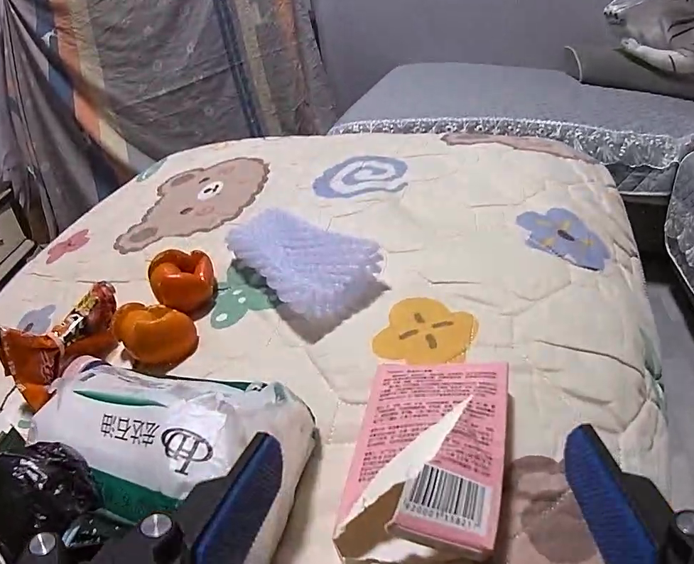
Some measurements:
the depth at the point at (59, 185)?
Around 1.950 meters.
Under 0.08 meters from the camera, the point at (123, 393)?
no
